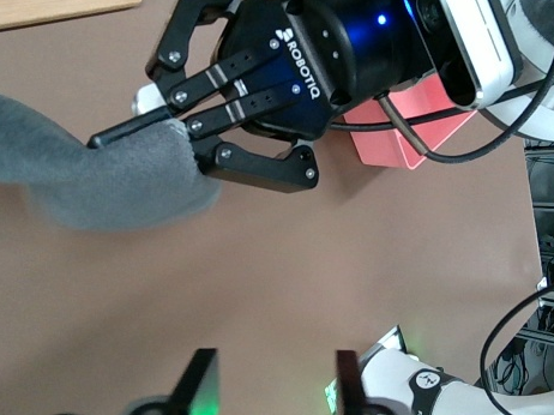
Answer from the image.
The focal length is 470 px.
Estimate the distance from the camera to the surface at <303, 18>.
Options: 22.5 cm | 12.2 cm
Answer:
22.5 cm
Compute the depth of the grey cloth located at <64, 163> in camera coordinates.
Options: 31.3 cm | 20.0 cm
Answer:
20.0 cm
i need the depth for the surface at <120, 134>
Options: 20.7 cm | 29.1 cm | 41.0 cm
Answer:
20.7 cm
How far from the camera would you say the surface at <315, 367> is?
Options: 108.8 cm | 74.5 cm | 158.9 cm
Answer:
74.5 cm
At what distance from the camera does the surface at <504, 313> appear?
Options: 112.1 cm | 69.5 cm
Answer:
112.1 cm
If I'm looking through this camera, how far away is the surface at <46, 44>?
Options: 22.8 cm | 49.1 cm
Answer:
49.1 cm
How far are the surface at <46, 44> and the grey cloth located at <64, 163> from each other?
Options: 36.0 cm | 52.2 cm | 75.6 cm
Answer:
36.0 cm
